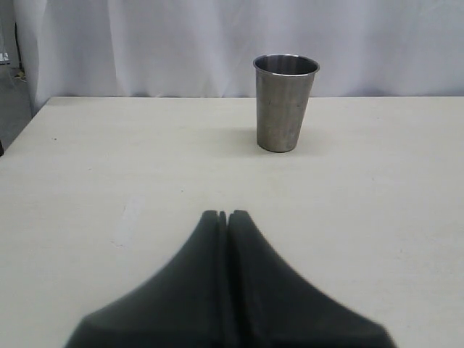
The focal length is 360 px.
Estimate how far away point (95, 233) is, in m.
0.37
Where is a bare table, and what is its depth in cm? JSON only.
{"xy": [378, 218], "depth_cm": 39.7}
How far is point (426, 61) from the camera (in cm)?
66.5
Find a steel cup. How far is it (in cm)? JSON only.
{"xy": [284, 101], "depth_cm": 46.3}
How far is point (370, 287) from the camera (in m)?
0.32
